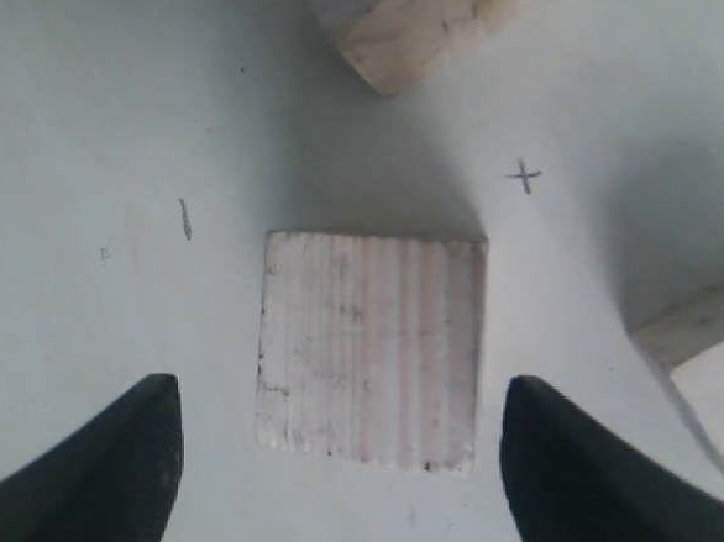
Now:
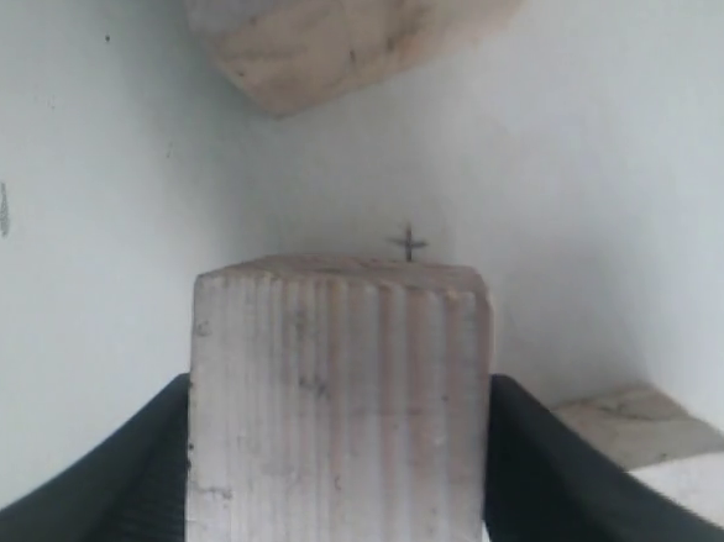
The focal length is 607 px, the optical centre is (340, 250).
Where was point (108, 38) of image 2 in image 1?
[242, 69]
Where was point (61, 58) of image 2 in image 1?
[215, 91]
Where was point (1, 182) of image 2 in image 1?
[186, 196]
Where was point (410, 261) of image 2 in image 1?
[527, 193]
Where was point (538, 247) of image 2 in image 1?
[643, 157]
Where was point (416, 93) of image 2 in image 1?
[506, 49]
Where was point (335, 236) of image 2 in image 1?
[456, 185]
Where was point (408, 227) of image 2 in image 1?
[520, 163]
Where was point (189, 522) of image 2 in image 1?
moved
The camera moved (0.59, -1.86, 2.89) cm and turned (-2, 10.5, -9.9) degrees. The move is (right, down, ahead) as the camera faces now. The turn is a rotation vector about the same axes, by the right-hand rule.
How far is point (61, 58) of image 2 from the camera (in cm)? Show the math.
Same point in image 1: (215, 91)
Lens distortion: small
With the camera's turn undone = (215, 91) rotated by (2, -10.5, 9.9) degrees = (125, 29)
Shift in x = 125 − 61 = 64 px
Pixels from centre = 125 − 340 = -215 px
Depth = (focal length × move right − pixels from centre × move ahead) ÷ shift = (607 × 0.59 − (-215) × 2.89) ÷ 64 = (358.13 − (-621.35)) ÷ 64 = 979.48 ÷ 64 = 15.3 cm
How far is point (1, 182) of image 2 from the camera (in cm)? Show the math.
Same point in image 1: (186, 196)
Lens distortion: small
With the camera's turn undone = (186, 196) rotated by (2, -10.5, 9.9) degrees = (75, 133)
Shift in x = 75 − 1 = 74 px
Pixels from centre = 75 − 340 = -265 px
Depth = (focal length × move right − pixels from centre × move ahead) ÷ shift = (607 × 0.59 − (-265) × 2.89) ÷ 74 = (358.13 − (-765.85)) ÷ 74 = 1123.98 ÷ 74 = 15.2 cm
